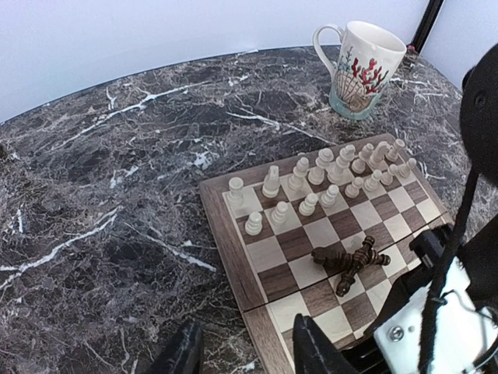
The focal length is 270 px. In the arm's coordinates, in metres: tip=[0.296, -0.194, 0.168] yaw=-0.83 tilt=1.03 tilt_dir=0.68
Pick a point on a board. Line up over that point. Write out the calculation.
Board: at (277, 282)
Where the gripper would land: (233, 342)
Gap right in the picture ≈ 0.039 m
Gap up in the picture ≈ 0.053 m
Picture right, in the arm's axes = (cos(yaw), sin(yaw)) = (cos(-0.83), sin(-0.83)) = (0.675, -0.738)
Picture up, in the arm's axes = (-sin(yaw), cos(yaw)) = (0.738, 0.675)
Move = gap right × picture right + gap up × picture up = 0.039 × (0.675, -0.738) + 0.053 × (0.738, 0.675) = (0.065, 0.007) m
New position = tip + move = (0.296, -0.194) + (0.065, 0.007) = (0.361, -0.187) m
Length of the move = √(0.065² + 0.007²) = 0.065 m
Lined up before moving (within 0.02 m)? 0.065 ≥ 0.02, so no
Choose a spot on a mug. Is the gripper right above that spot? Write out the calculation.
Mug: at (372, 52)
Where the gripper would land: (233, 342)
Gap right in the picture ≈ 0.171 m
Gap up in the picture ≈ 0.298 m
Picture right, in the arm's axes = (cos(yaw), sin(yaw)) = (cos(-0.83), sin(-0.83)) = (0.675, -0.738)
Picture up, in the arm's axes = (-sin(yaw), cos(yaw)) = (0.738, 0.675)
Move = gap right × picture right + gap up × picture up = 0.171 × (0.675, -0.738) + 0.298 × (0.738, 0.675) = (0.335, 0.075) m
New position = tip + move = (0.296, -0.194) + (0.335, 0.075) = (0.631, -0.119) m
Length of the move = √(0.335² + 0.075²) = 0.343 m
Lined up (within 0.02 m)? 0.343 ≥ 0.02, so no
